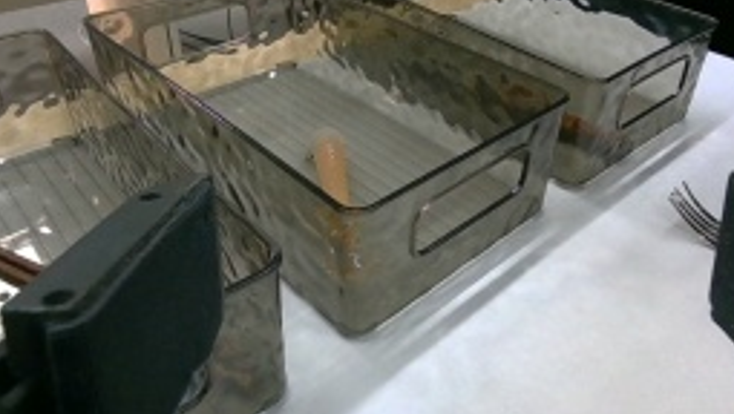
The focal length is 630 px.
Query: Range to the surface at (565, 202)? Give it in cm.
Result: Around 36.8 cm.
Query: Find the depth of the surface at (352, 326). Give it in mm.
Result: Around 283 mm.
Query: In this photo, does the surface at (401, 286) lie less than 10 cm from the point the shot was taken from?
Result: No.
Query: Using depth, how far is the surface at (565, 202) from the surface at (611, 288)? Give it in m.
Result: Around 0.071 m.
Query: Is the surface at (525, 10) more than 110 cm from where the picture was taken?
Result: No.
